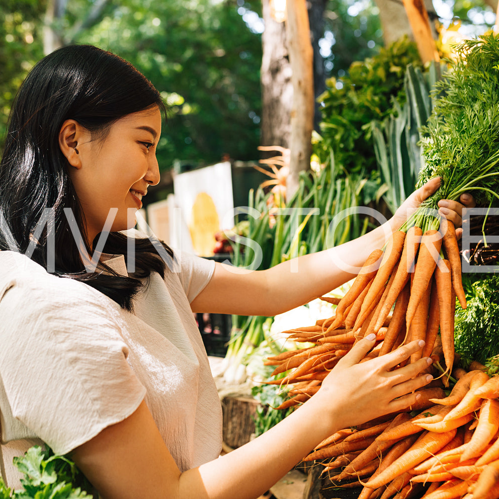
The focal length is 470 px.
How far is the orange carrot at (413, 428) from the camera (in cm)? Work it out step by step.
Edges: (376, 440), (443, 406)
Physical size ≈ 15.5 cm
Size in the image = √((443 − 376)² + (440 − 406)²) = 75 px
Distance = focal length × physical size / size in the image = 470 × 15.5 / 75 = 97.1 cm
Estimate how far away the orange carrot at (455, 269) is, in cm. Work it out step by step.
Edges: (446, 221), (463, 308)
Physical size ≈ 19.1 cm
Size in the image = √((463 − 446)² + (308 − 221)²) = 89 px
Distance = focal length × physical size / size in the image = 470 × 19.1 / 89 = 100.9 cm
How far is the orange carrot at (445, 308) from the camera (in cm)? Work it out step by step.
Edges: (442, 259), (452, 367)
Physical size ≈ 22.6 cm
Size in the image = √((452 − 442)² + (367 − 259)²) = 108 px
Distance = focal length × physical size / size in the image = 470 × 22.6 / 108 = 98.4 cm
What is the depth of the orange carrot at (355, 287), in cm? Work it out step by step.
Edges: (381, 249), (329, 330)
Physical size ≈ 22.7 cm
Size in the image = √((381 − 329)² + (330 − 249)²) = 96 px
Distance = focal length × physical size / size in the image = 470 × 22.7 / 96 = 111.1 cm
